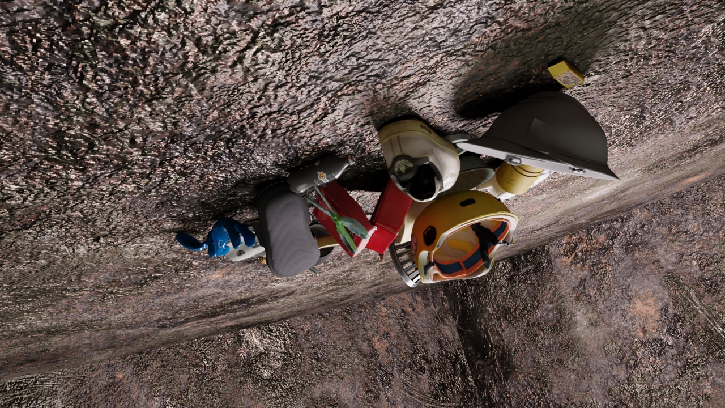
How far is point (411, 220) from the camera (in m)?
1.139
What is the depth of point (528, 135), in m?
0.736
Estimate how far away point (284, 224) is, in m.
0.893
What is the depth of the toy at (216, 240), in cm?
92.9
